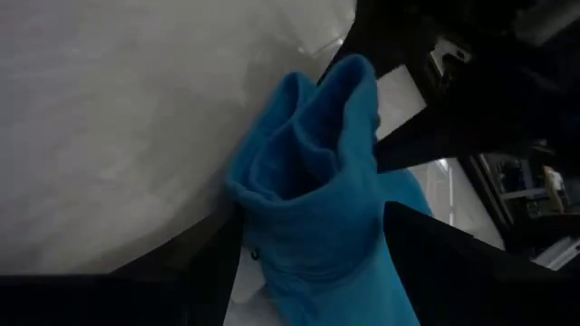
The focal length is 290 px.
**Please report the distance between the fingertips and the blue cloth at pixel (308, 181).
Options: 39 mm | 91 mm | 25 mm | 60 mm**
25 mm

